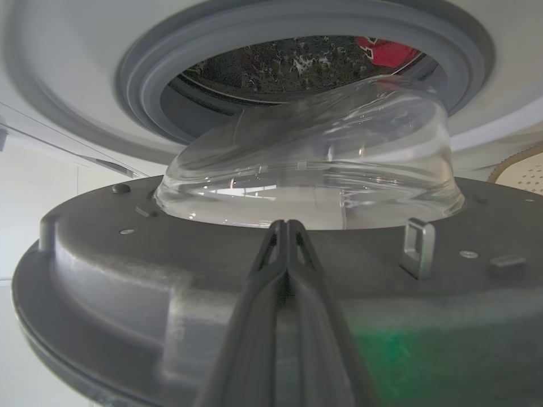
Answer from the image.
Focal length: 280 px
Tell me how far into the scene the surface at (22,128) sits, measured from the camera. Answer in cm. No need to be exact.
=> approx. 26 centimetres
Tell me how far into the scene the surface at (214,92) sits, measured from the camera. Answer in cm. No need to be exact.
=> approx. 31 centimetres
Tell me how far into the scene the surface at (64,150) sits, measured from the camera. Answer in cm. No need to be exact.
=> approx. 33 centimetres
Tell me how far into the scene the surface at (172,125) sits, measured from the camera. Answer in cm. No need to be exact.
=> approx. 27 centimetres
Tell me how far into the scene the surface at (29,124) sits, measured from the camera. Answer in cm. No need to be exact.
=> approx. 26 centimetres
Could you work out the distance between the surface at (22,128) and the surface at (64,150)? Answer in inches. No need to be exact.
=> approx. 3 inches
